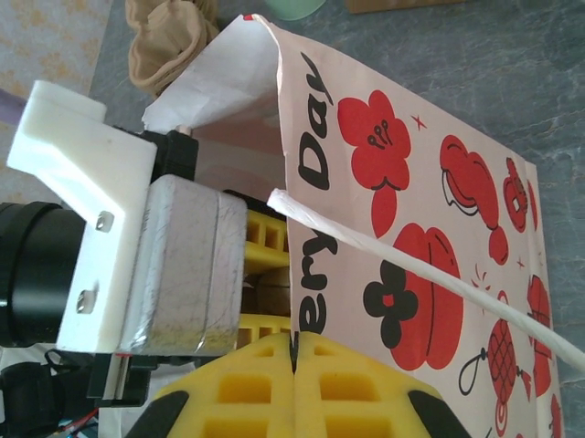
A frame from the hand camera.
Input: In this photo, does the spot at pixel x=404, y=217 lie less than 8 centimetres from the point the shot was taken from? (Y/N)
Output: N
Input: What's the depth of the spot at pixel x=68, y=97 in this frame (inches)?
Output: I'd say 3.3 inches.
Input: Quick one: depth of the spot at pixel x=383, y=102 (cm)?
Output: Close to 14.9 centimetres.
